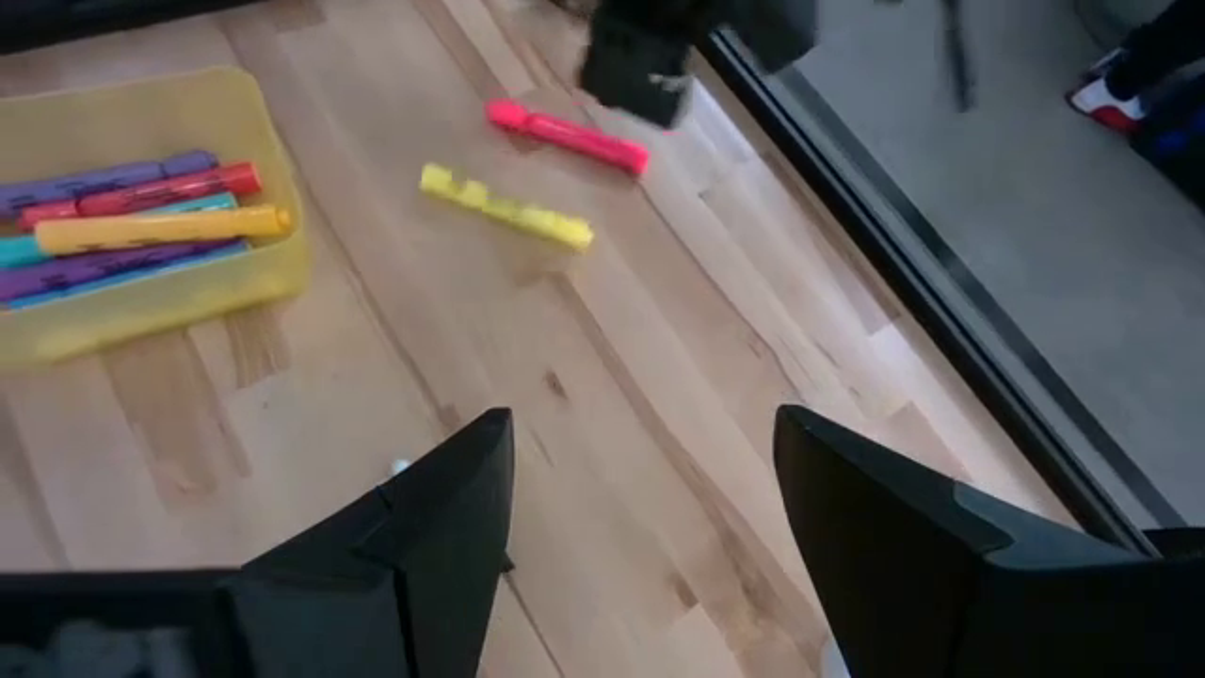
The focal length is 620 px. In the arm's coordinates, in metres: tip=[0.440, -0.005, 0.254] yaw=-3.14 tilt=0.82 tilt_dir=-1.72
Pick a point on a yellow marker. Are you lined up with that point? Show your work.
Yellow marker: at (541, 223)
Spot straight below the gripper: (541, 567)
Error right in the picture ≈ -0.011 m
Error up in the picture ≈ 0.227 m
Picture right, in the arm's axes = (cos(yaw), sin(yaw)) = (cos(-3.14), sin(-3.14)) = (-1.000, -0.002)
Picture up, in the arm's axes = (-sin(yaw), cos(yaw)) = (0.002, -1.000)
Move = error right × picture right + error up × picture up = -0.011 × (-1.000, -0.002) + 0.227 × (0.002, -1.000) = (0.011, -0.227) m
Target = tip + move = (0.440, -0.005) + (0.011, -0.227) = (0.451, -0.232) m
Length of the move = √(0.011² + (-0.227)²) = 0.227 m
Lined up (within 0.02 m)? 0.227 ≥ 0.02, so no
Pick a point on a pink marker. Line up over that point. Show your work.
Pink marker: at (609, 149)
Spot straight below the gripper: (541, 567)
Error right in the picture ≈ 0.036 m
Error up in the picture ≈ 0.295 m
Picture right, in the arm's axes = (cos(yaw), sin(yaw)) = (cos(-3.14), sin(-3.14)) = (-1.000, -0.002)
Picture up, in the arm's axes = (-sin(yaw), cos(yaw)) = (0.002, -1.000)
Move = error right × picture right + error up × picture up = 0.036 × (-1.000, -0.002) + 0.295 × (0.002, -1.000) = (-0.035, -0.295) m
Target = tip + move = (0.440, -0.005) + (-0.035, -0.295) = (0.405, -0.300) m
Length of the move = √((-0.035)² + (-0.295)²) = 0.297 m
Lined up before moving (within 0.02 m)? 0.297 ≥ 0.02, so no
